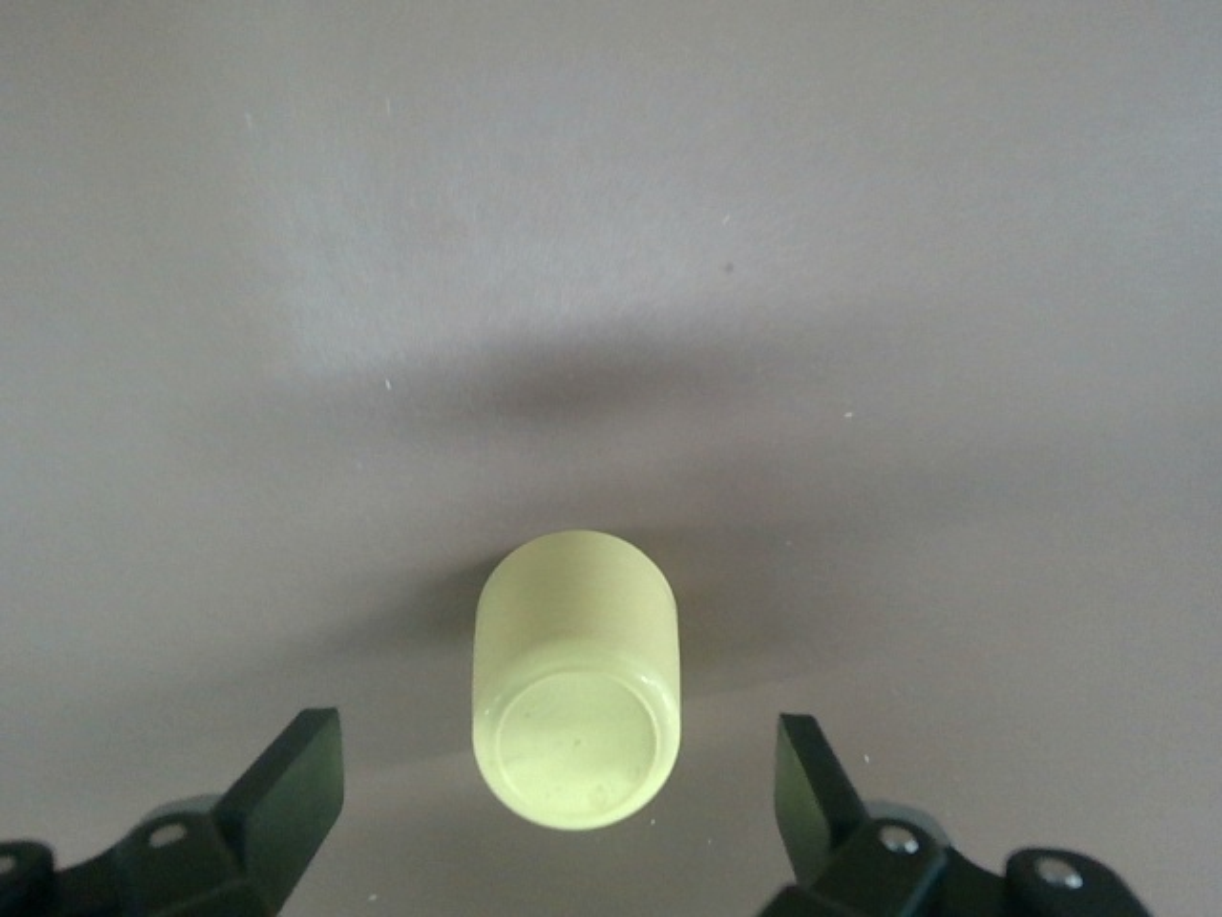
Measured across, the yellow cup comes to 6 cm.
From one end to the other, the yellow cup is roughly 10 cm.
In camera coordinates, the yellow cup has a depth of 20 cm.
